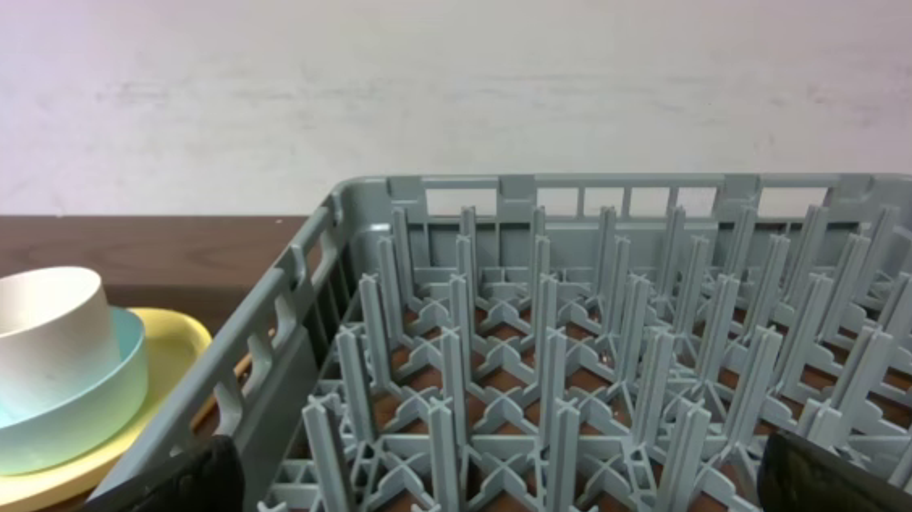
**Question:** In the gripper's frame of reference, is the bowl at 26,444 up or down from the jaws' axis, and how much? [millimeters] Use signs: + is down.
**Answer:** 121

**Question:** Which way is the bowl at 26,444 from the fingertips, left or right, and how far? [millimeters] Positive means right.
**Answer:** -249

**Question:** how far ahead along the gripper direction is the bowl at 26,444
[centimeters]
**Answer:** 14.5

